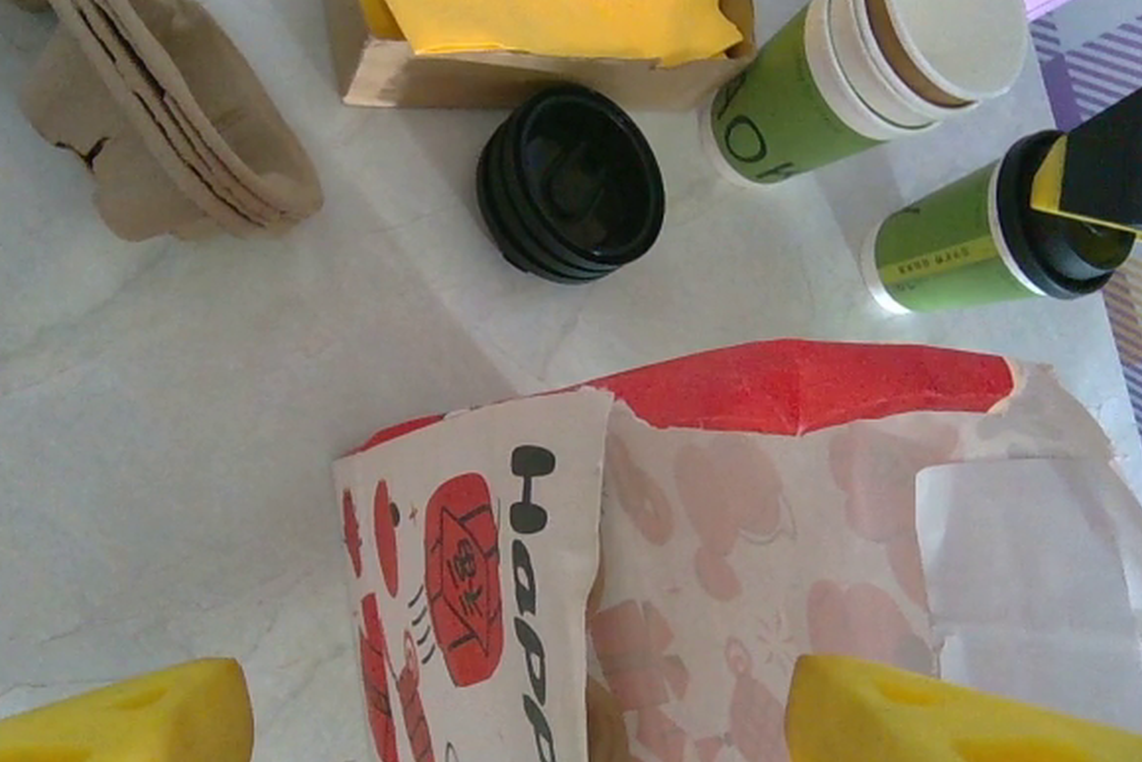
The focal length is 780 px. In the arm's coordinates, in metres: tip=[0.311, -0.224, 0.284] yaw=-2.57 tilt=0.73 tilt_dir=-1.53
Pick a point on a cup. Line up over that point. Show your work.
Cup: at (965, 247)
Spot straight below the gripper: (258, 577)
Offset right in the image ≈ 0.340 m
Offset up in the image ≈ 0.166 m
Image right, in the arm's axes = (cos(yaw), sin(yaw)) = (cos(-2.57), sin(-2.57)) = (-0.841, -0.541)
Image up, in the arm's axes = (-sin(yaw), cos(yaw)) = (0.541, -0.841)
Move = offset right × image right + offset up × image up = 0.340 × (-0.841, -0.541) + 0.166 × (0.541, -0.841) = (-0.196, -0.324) m
New position = tip + move = (0.311, -0.224) + (-0.196, -0.324) = (0.115, -0.548) m
Length of the move = √((-0.196)² + (-0.324)²) = 0.379 m
Lined up to begin with (within 0.02 m)? 0.379 ≥ 0.02, so no
